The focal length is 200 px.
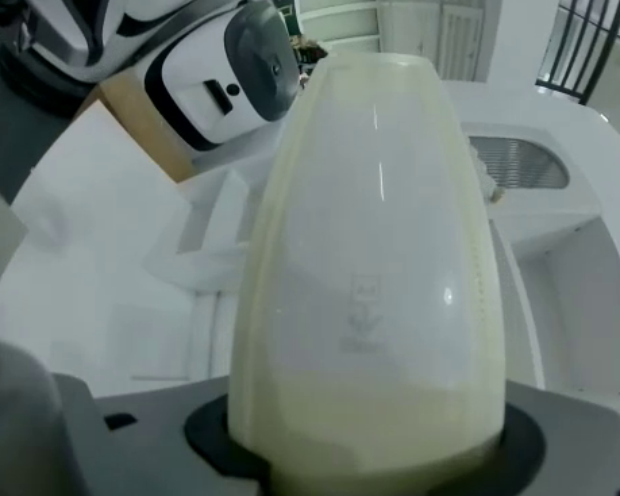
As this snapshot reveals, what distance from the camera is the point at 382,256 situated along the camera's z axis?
6.7cm

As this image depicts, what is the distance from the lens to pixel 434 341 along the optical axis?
0.05m

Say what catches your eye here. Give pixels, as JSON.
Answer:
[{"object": "shelves", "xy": [557, 219]}]

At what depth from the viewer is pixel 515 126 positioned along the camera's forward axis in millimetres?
322

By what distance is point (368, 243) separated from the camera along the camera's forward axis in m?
0.07

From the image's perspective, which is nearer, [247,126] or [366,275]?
[366,275]

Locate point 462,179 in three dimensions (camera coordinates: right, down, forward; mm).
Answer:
(62, -31, 69)

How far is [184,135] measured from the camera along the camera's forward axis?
0.90 meters

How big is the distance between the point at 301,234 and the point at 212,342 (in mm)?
699

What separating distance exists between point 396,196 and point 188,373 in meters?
0.80

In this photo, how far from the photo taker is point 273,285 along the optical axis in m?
0.07

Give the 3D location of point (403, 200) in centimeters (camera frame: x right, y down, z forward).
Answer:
(3.5, -1.9, 7.3)

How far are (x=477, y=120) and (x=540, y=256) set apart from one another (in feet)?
1.30

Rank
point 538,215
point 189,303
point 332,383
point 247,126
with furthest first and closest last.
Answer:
point 247,126, point 189,303, point 538,215, point 332,383

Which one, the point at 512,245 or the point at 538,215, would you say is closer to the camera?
the point at 538,215

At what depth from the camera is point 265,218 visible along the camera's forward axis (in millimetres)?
84

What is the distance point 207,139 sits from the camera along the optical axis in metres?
0.94

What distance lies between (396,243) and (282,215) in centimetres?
4.5
